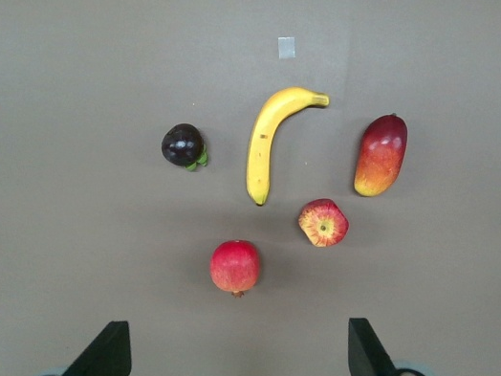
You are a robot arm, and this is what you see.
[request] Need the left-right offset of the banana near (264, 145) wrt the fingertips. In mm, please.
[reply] Roughly 9 mm to the right for the banana near (264, 145).
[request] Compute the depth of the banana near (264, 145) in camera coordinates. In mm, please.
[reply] That's 537 mm.
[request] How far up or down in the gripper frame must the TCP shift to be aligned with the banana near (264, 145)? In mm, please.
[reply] Roughly 90 mm up.
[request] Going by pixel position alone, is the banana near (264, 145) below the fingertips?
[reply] No.
